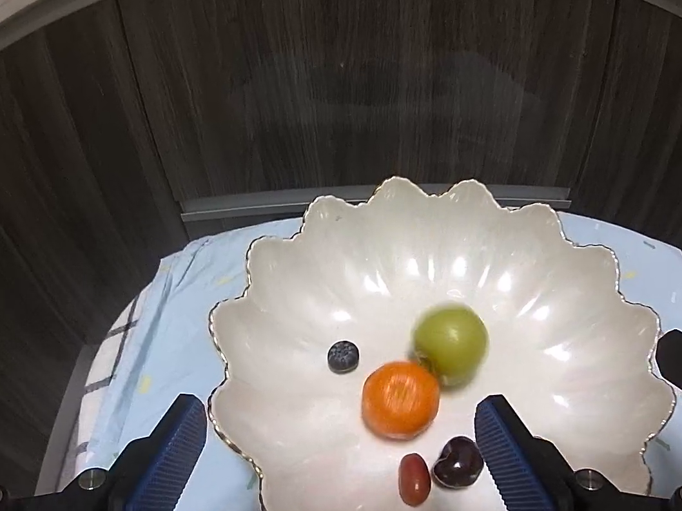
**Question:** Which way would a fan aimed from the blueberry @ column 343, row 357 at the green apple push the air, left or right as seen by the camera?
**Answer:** right

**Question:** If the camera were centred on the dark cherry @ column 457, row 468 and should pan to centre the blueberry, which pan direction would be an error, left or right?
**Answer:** right

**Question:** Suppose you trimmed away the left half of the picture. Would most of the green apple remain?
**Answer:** yes

